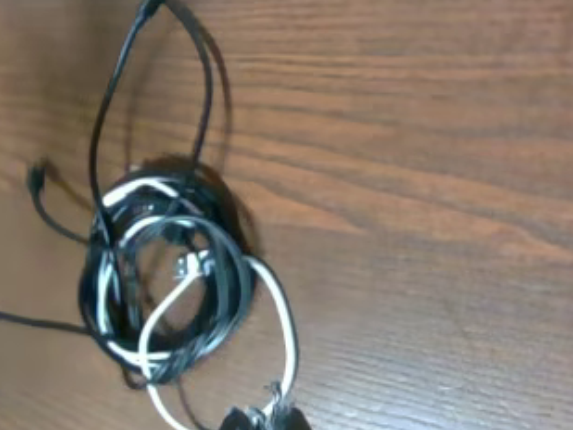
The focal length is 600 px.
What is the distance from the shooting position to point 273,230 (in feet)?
1.057

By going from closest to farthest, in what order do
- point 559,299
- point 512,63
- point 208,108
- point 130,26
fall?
1. point 559,299
2. point 512,63
3. point 208,108
4. point 130,26

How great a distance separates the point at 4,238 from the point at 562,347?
1.186ft

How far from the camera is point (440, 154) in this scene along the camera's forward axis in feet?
0.943

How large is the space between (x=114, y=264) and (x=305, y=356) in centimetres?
12.9

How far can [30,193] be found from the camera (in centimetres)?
41.4

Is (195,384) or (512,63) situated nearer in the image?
(512,63)

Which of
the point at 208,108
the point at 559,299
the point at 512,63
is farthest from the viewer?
the point at 208,108

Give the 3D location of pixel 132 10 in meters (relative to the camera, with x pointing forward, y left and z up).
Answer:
(0.392, 0.101, 0.133)

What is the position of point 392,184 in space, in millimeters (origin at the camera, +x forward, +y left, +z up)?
(296, -51, 14)

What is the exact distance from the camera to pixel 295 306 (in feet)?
1.018

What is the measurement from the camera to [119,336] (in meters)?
0.348

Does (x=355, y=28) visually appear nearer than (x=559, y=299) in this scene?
No

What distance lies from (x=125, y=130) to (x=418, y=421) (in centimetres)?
24.5

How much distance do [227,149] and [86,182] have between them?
0.363 feet

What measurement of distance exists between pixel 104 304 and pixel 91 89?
148 mm

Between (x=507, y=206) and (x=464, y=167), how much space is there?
2.6 cm

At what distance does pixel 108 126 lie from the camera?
388 mm

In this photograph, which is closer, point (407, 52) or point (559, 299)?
point (559, 299)

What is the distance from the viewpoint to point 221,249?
31.9cm

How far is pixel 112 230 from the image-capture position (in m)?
0.353

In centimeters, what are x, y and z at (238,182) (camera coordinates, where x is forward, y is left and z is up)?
(33.6, 2.7, 1.8)

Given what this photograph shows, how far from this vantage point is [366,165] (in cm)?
30.3
